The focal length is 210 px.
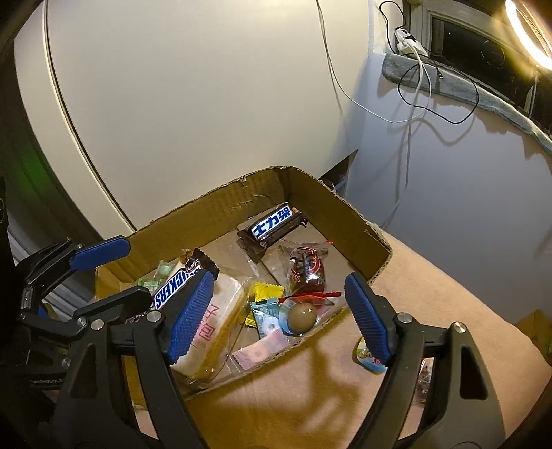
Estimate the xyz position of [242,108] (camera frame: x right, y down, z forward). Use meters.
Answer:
(-0.046, -0.155, 0.273)

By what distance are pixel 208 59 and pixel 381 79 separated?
1.499 feet

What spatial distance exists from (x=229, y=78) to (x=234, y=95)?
0.089ft

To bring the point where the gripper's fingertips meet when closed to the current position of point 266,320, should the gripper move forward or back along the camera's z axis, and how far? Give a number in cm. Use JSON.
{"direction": "forward", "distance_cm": 4.4}

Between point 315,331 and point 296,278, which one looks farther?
point 296,278

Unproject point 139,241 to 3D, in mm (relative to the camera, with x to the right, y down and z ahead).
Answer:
(-151, 26, 202)

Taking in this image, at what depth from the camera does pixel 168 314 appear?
0.069 metres

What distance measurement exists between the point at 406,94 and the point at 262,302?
0.556 m

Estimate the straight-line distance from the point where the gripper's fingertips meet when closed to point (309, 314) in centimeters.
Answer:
6.5

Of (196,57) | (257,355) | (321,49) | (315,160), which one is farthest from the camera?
(315,160)

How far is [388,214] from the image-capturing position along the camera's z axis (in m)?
0.658

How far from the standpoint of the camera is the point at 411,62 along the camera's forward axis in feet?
1.054

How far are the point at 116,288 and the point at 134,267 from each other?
3.6cm

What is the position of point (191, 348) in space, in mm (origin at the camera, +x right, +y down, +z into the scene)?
(-64, 101, 133)

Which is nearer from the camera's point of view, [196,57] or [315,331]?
[315,331]

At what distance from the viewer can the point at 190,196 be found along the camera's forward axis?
0.290 metres

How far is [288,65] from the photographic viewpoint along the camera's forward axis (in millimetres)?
277

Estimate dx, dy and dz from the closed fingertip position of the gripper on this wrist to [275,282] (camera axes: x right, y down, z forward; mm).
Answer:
(0, 28, 78)

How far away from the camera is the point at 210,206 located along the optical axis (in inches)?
9.24

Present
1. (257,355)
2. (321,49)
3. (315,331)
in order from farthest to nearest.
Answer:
(321,49) > (257,355) > (315,331)

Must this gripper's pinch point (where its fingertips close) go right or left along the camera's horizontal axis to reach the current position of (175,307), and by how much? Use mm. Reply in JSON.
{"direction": "left", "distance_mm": 41}

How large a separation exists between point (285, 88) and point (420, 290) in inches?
13.61

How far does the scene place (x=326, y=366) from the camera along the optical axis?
0.150 metres

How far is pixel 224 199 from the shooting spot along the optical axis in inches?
9.43

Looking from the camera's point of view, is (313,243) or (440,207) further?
(440,207)

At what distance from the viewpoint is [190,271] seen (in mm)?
166

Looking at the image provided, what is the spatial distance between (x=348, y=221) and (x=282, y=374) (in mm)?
154
